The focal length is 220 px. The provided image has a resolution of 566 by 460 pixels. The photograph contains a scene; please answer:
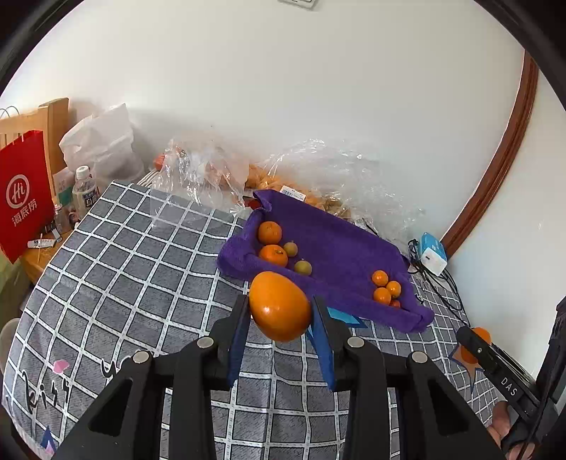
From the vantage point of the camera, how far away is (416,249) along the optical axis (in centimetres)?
61.4

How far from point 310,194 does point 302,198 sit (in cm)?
3.2

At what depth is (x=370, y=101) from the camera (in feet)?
1.360

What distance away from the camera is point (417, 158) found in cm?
49.5

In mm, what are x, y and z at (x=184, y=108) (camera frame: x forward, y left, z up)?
(432, 240, 347)

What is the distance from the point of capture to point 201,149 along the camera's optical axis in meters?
0.379

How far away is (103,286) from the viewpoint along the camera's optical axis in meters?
0.193

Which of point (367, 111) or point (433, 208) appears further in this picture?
point (433, 208)

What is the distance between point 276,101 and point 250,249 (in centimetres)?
37.7

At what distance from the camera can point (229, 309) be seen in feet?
0.816

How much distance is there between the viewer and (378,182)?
0.513m

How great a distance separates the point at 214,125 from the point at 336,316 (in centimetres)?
50.0

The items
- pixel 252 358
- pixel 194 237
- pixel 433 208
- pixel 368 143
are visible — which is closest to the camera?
pixel 252 358

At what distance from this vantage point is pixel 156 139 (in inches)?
18.72

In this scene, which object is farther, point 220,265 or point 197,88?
point 197,88

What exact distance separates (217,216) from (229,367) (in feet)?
1.051

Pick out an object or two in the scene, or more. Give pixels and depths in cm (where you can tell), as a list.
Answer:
- checked cloth (142, 283): 22.5 cm
- red paper bag (23, 198)
- water bottle (85, 189)

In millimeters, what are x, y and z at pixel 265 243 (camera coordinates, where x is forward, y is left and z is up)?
(346, 23, 4)
